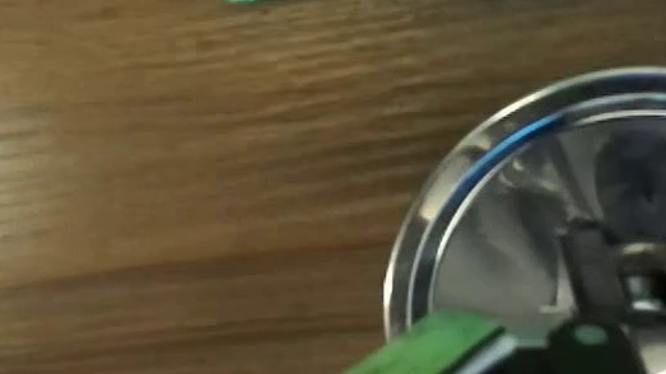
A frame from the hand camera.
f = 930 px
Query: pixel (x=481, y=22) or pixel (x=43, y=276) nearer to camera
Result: pixel (x=481, y=22)
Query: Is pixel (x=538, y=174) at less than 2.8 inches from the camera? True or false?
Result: false
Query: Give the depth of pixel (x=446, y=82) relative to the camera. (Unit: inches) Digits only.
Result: 8.4
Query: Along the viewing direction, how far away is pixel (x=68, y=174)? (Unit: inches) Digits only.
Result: 9.7
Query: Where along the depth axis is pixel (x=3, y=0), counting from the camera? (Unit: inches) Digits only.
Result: 9.3
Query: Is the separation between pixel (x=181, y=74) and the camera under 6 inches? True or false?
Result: false
